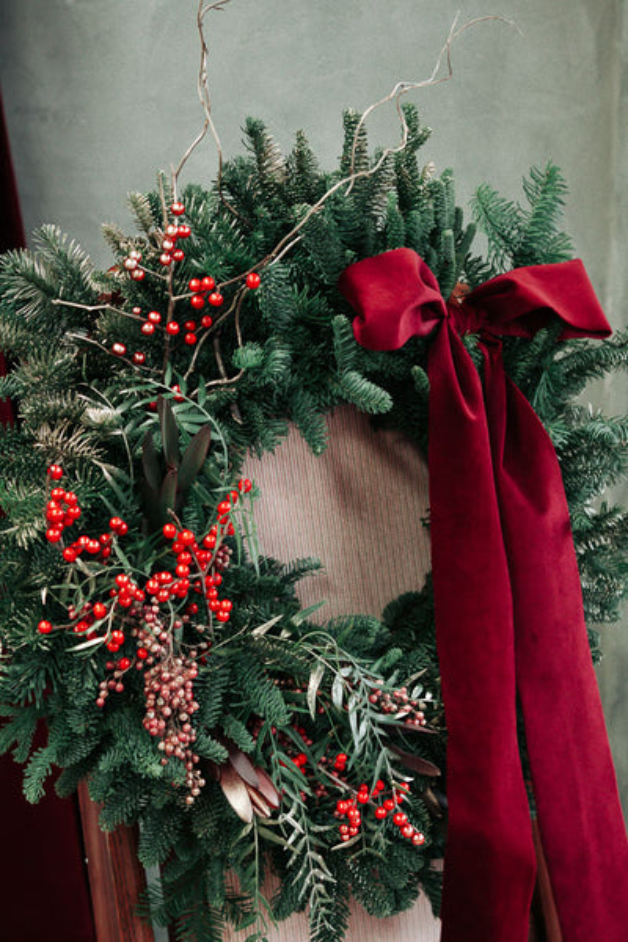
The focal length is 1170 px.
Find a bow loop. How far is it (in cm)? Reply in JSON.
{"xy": [487, 308], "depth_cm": 106.7}
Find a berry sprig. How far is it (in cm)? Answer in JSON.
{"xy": [195, 288], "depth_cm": 96.4}
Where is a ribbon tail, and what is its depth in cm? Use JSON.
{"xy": [476, 666], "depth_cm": 100.4}
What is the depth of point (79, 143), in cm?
138.9
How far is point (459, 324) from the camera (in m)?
1.069
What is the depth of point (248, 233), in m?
1.053
